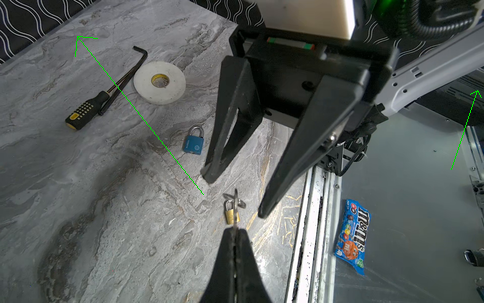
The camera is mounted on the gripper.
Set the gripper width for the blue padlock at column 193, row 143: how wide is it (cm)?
4.1 cm

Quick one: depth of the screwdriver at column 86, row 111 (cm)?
33.8 cm

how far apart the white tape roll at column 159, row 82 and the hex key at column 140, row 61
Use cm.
7.6 cm

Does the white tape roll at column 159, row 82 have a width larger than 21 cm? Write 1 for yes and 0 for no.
0

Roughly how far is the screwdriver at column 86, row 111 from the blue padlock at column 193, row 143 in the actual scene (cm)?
21.7 cm

